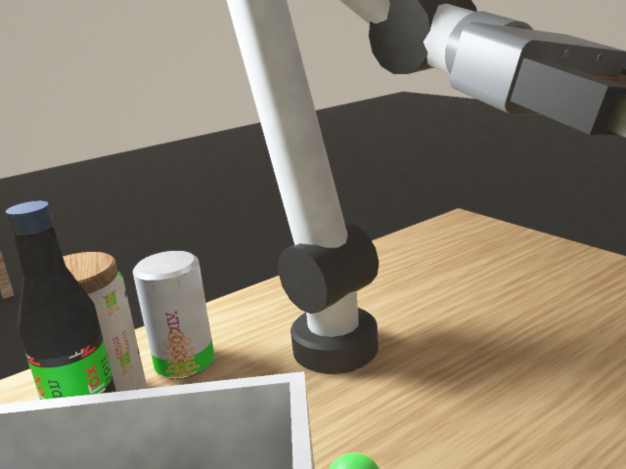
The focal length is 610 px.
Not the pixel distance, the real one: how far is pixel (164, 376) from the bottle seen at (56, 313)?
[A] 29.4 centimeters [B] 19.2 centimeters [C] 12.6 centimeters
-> B
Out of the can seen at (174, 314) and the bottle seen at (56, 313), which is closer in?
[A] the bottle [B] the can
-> A
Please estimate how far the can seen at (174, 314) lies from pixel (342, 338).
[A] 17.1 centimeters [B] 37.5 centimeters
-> A
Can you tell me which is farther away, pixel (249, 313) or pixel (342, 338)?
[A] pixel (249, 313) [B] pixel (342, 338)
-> A
